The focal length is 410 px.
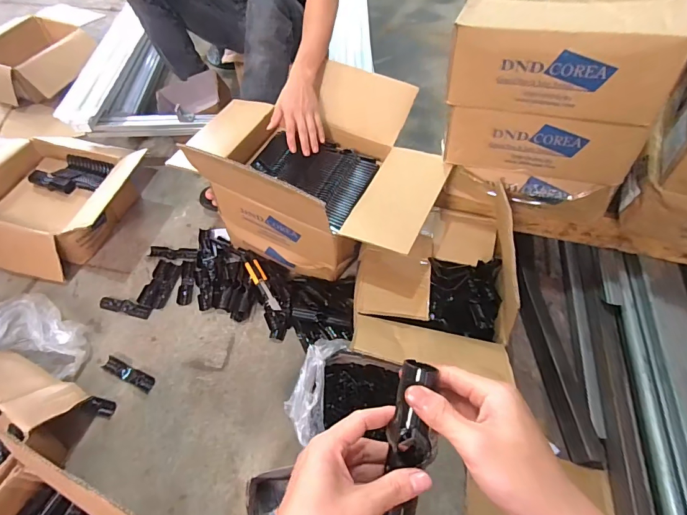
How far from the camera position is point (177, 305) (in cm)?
95.5

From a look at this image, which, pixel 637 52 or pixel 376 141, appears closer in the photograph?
pixel 637 52

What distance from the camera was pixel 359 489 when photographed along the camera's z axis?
32.0 cm

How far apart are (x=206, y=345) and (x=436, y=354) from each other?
1.660ft

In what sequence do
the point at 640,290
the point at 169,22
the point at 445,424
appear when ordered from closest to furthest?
the point at 445,424 → the point at 640,290 → the point at 169,22

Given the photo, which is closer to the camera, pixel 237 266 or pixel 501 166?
pixel 501 166

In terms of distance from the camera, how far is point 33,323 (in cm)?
86.2

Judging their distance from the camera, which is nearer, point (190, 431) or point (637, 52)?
point (637, 52)

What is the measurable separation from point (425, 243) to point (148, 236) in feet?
2.396

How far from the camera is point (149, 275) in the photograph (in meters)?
1.007

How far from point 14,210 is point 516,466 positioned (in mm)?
1269

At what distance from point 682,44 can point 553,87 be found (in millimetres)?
150

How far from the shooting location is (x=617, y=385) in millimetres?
832

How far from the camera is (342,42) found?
1.299 m

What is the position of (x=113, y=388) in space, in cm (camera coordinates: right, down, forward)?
(-49.0, 27.8, 83.6)

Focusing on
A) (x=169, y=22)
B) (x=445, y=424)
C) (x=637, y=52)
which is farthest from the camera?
(x=169, y=22)

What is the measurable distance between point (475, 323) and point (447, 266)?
135 mm

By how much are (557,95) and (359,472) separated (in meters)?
0.622

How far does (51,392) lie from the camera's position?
2.530 feet

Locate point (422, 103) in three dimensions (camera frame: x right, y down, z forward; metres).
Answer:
(0.253, -0.499, 1.360)

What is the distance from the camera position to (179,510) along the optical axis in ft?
2.356

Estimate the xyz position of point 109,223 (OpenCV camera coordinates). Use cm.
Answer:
(-63.3, -9.1, 106.1)

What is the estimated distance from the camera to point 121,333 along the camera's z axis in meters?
0.914
